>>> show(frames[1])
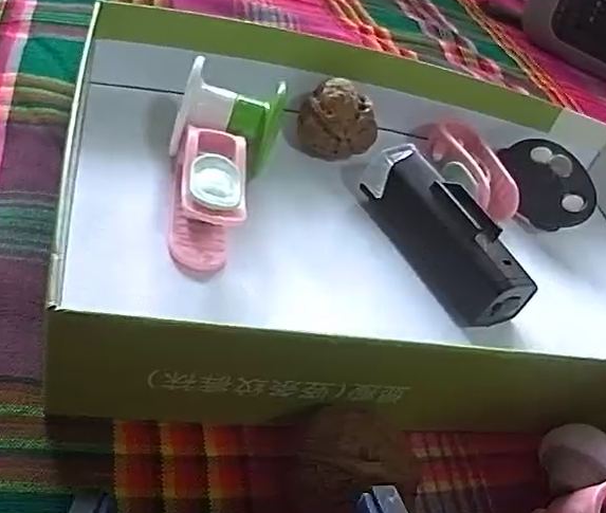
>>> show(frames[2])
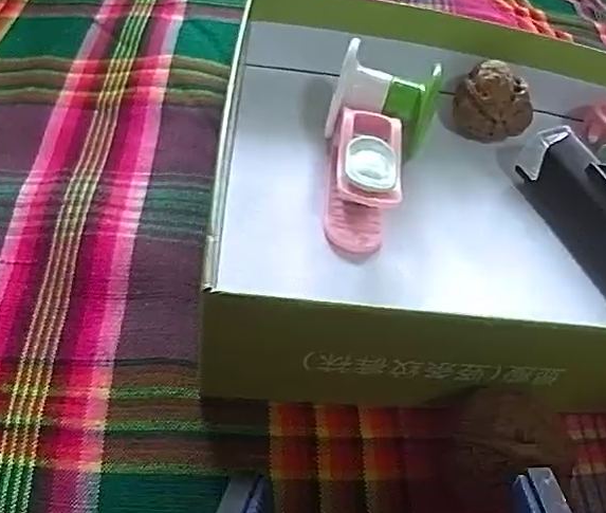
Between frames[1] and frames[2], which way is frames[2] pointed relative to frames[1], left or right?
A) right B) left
B

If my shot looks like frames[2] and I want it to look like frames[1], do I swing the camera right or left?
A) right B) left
A

